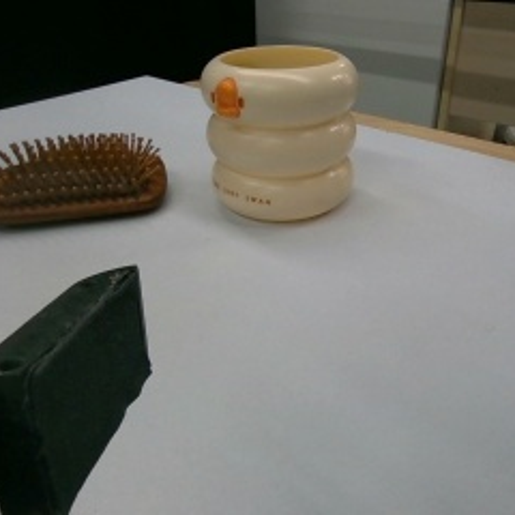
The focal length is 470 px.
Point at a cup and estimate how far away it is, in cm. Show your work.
Position in the image: (280, 131)
Endpoints: (207, 134), (355, 134)
Span in the image = 355 - 207 = 148 px
True span ≈ 9.8 cm
Distance from the camera = focal length × true span / span in the image = 470 × 9.8 / 148 = 31.1 cm
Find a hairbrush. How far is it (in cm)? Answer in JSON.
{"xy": [69, 179], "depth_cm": 32.5}
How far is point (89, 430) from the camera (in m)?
0.073
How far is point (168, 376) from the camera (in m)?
0.209
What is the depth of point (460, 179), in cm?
38.1
